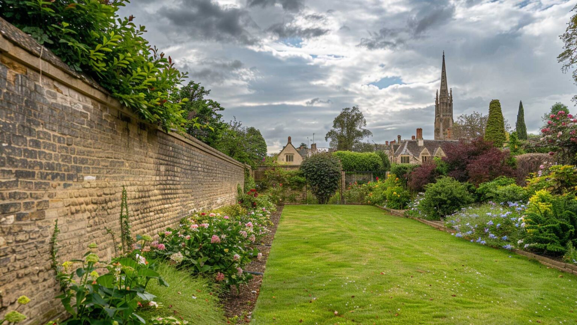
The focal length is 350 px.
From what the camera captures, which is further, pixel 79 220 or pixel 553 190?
pixel 553 190

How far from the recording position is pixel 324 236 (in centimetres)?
981

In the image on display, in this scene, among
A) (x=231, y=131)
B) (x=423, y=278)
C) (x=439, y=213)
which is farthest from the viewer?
(x=231, y=131)

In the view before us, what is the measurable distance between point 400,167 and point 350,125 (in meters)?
35.9

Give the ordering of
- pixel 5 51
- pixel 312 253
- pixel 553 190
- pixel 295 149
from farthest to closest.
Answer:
pixel 295 149 > pixel 553 190 > pixel 312 253 > pixel 5 51

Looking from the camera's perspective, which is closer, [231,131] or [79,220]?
[79,220]

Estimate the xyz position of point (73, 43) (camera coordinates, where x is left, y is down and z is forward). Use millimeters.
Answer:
(2257, -1254, 3654)

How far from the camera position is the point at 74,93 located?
382 cm

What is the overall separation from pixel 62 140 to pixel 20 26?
3.88ft

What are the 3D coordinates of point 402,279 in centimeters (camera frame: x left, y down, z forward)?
(-184, 188, 560)

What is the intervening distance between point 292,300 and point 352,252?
320cm

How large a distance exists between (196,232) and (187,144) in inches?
137

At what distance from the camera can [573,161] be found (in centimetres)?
1030

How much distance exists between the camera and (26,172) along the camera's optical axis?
304cm

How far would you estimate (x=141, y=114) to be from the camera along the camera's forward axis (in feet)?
17.8

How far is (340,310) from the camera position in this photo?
4367 millimetres

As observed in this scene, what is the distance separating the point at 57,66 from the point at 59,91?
0.89 feet

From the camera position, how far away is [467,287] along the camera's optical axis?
205 inches

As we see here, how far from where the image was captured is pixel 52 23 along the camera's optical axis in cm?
370

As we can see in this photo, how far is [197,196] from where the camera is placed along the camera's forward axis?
365 inches

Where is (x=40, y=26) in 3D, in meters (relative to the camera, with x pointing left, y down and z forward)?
(2.58, -1.41, 3.62)

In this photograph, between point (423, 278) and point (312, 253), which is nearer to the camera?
point (423, 278)

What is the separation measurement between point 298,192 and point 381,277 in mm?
16535
